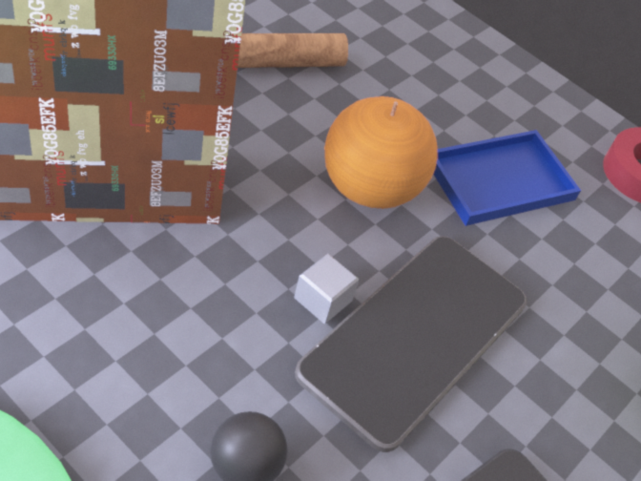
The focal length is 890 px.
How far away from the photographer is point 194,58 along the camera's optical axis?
464 mm

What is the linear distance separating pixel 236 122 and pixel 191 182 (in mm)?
109

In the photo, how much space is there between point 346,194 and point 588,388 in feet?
0.64

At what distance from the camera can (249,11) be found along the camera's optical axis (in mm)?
716

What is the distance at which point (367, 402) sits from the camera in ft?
1.64

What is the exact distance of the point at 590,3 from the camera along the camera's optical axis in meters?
2.19

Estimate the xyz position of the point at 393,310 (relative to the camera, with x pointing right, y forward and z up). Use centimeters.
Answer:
(4.5, 54.3, -4.3)

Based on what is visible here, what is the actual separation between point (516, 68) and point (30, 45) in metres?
0.42

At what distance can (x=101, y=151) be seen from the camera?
0.51m

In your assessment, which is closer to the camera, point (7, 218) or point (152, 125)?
point (152, 125)

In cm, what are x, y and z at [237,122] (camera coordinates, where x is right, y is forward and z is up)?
(-6.0, 63.4, 8.4)

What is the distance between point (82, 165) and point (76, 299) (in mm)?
78

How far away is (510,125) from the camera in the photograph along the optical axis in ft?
2.23

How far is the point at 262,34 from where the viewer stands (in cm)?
66.1

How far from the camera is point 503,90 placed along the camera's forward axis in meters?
0.71

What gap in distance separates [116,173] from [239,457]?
189 millimetres

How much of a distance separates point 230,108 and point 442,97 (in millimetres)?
245

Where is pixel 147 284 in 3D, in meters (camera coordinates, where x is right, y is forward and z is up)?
(-0.105, 0.535, -0.027)

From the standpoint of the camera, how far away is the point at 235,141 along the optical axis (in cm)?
62.2
